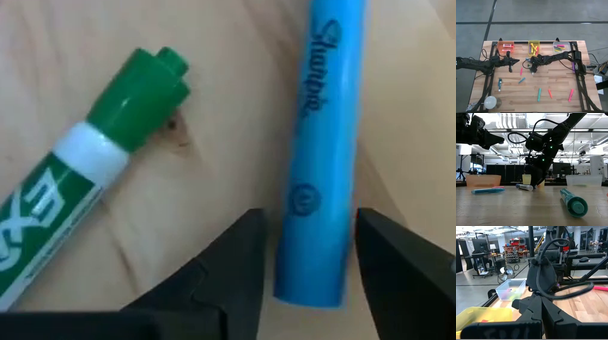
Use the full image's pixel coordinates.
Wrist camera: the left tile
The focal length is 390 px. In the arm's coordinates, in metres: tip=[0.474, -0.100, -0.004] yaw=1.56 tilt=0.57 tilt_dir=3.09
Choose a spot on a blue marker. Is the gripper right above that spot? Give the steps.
Blue marker: pixel (317, 155)
Where the gripper would land: (318, 229)
Error right in the image ≈ -0.002 m
Error up in the image ≈ 0.017 m
Image right, in the arm's axes = (cos(yaw), sin(yaw)) = (cos(1.56), sin(1.56)) = (0.011, 1.000)
Image up, in the arm's axes = (-sin(yaw), cos(yaw)) = (-1.000, 0.011)
Move = error right * image right + error up * image up = -0.002 * (0.011, 1.000) + 0.017 * (-1.000, 0.011) = (-0.017, -0.002) m
New position = tip + move = (0.474, -0.100) + (-0.017, -0.002) = (0.457, -0.102) m
Length of the move = sqrt((-0.017)^2 + (-0.002)^2) = 0.017 m
Lined up (within 0.02 m)? 0.017 < 0.02, so yes
